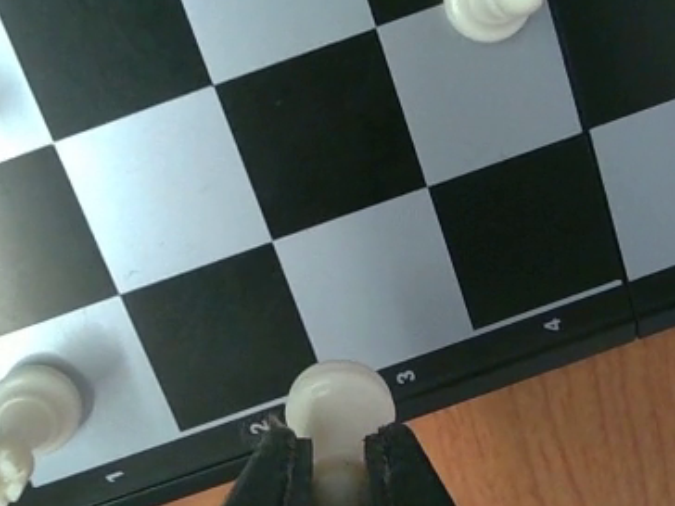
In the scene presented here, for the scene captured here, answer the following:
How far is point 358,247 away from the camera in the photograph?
142 mm

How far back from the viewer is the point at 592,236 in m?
0.145

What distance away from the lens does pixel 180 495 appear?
0.155 meters

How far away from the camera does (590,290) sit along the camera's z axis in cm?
14.8

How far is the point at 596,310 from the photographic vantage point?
0.491ft

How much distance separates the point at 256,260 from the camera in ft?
0.464

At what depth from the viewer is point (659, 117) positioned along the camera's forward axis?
13.9 centimetres

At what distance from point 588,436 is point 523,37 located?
3.81 inches

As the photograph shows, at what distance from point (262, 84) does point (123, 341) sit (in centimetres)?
5.8

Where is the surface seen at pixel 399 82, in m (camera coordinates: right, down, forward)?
(0.012, -0.032, 0.134)

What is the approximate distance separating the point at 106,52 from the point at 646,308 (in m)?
0.117

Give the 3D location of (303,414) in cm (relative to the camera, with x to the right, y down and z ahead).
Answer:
(-0.5, 2.2, 10.2)

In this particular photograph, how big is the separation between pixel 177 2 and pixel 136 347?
0.067 meters

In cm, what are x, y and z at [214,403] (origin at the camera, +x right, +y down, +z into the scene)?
(-2.5, 3.0, 14.9)

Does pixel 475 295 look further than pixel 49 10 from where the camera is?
Yes

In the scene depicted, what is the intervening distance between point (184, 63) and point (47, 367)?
0.065 meters

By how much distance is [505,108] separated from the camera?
13.6 cm

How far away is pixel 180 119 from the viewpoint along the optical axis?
13.3cm

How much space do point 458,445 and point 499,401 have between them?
1.4cm
